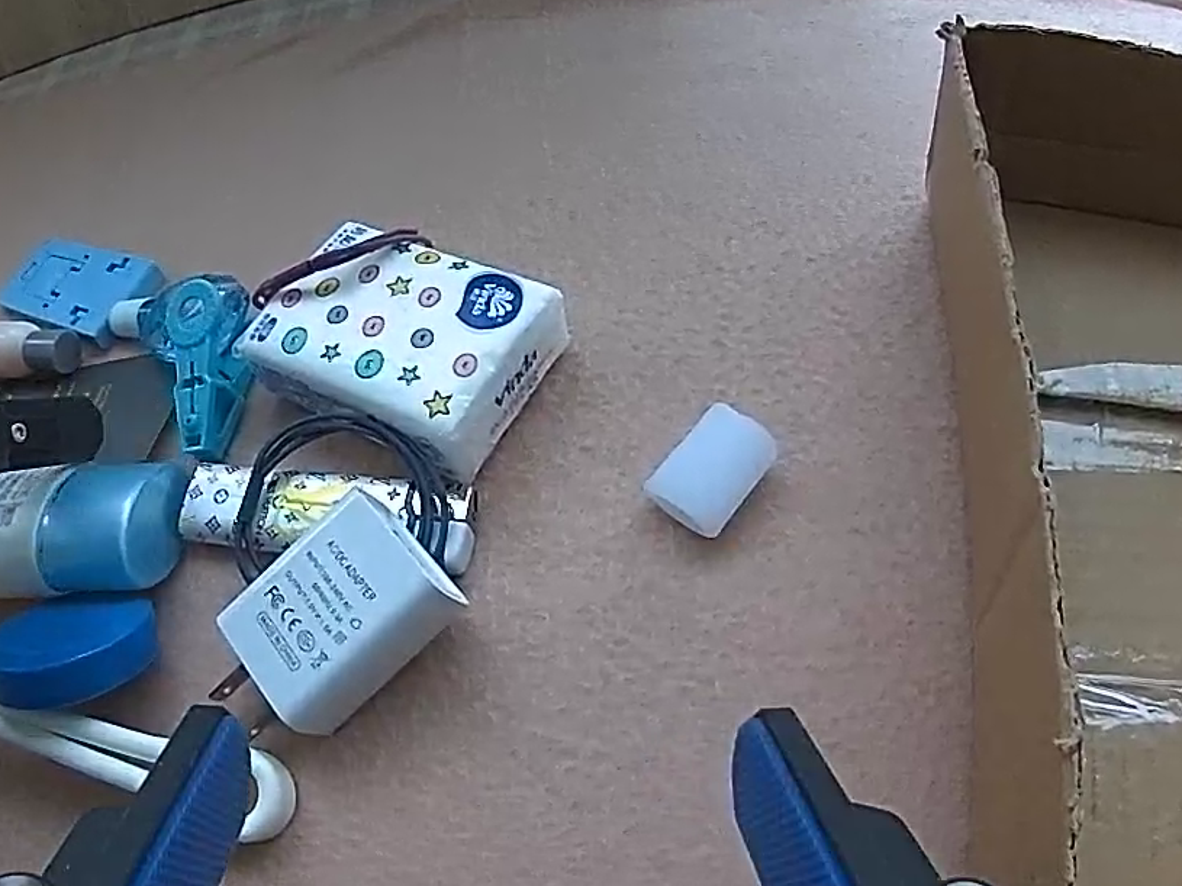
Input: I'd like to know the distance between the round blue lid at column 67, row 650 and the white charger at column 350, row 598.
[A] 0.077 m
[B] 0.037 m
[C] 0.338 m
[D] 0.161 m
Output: [A]
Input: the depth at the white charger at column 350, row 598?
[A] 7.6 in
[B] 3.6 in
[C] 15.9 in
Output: [A]
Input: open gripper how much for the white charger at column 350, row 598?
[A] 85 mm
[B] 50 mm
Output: [B]
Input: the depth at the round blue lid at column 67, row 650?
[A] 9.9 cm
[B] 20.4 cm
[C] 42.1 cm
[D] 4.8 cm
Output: [B]
